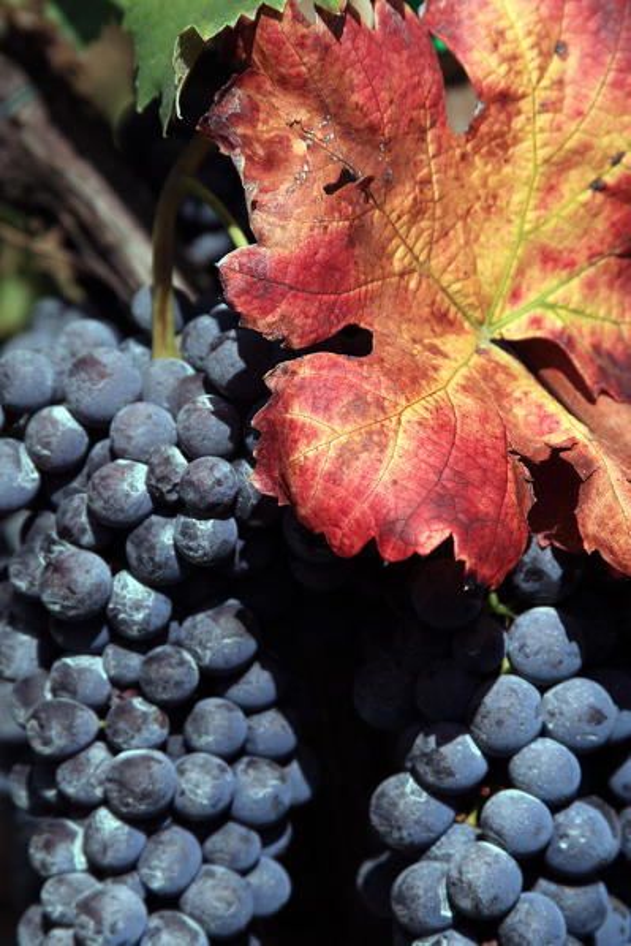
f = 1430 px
distance from the single grape at (408, 813) to the vine stem at (166, 238) is roughly 11.5 centimetres
distance from the spot at pixel (328, 620) to the spot at pixel (508, 492) is roughly 5.0 centimetres
distance from the spot at pixel (615, 810) to the spot at pixel (130, 402) is roughly 11.6 centimetres
Relative to the camera, the vine stem at (166, 238) sits at a depth of 27.0 centimetres.
Seen from the camera, the single grape at (408, 813) lies at a depth of 24.9 centimetres.
Measured from the camera, the spot at pixel (508, 492) is 23.4 centimetres away.
The distance from the camera to the spot at pixel (328, 620) is 26.7 centimetres.
Relative to the camera, the spot at pixel (615, 810) sits at a depth of 25.8 centimetres.
